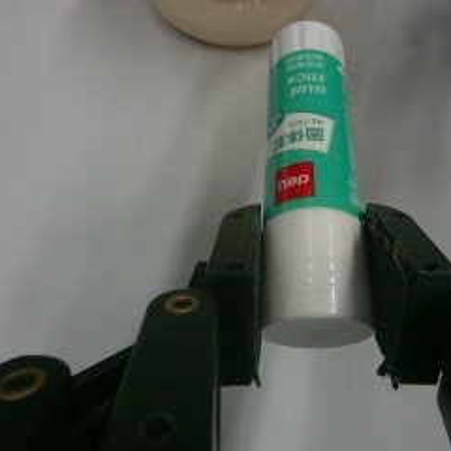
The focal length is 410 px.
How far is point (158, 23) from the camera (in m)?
0.244
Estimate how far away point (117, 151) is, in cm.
20.5
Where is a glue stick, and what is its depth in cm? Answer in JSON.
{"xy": [316, 305], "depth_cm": 7.3}
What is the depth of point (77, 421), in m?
0.061
